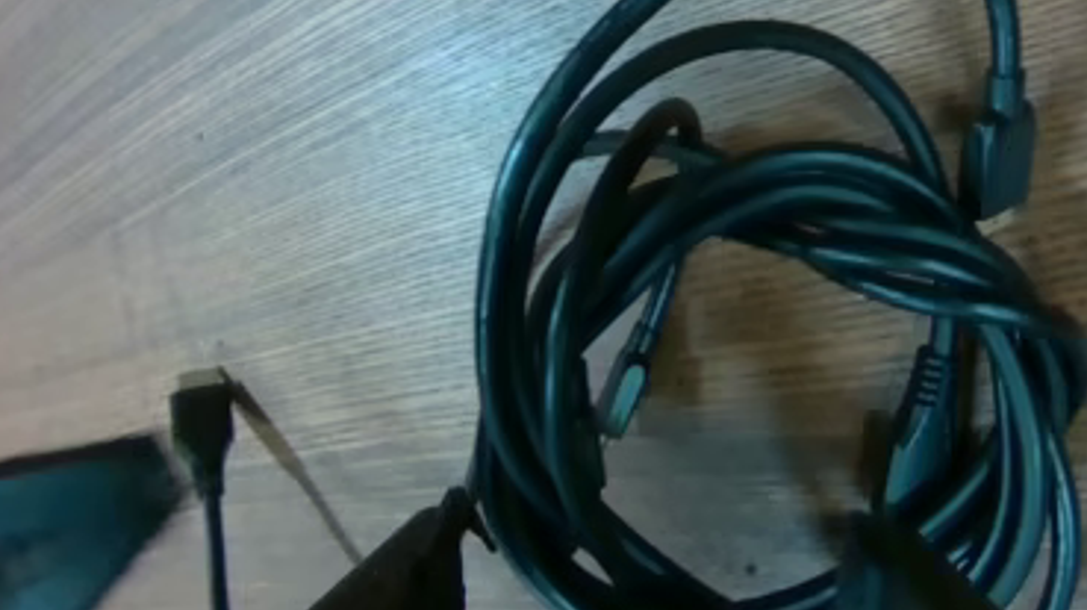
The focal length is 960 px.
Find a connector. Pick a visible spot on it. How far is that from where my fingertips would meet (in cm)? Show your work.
Where the fingertips would meet: pixel (662, 558), depth ≈ 9.5 cm
Connector: pixel (1000, 145), depth ≈ 18.1 cm
Ahead = object depth - fingertip depth = 18.1 - 9.5 = 8.6 cm
Right of the fingertips ≈ 6.4 cm
Down from the fingertips ≈ -4.7 cm
Total distance = √(ahead² + right² + down²) = √(8.6² + 6.4² + (-4.7)²) = 11.7 cm
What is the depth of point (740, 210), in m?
0.180
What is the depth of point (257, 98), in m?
0.328
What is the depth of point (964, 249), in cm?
17.0
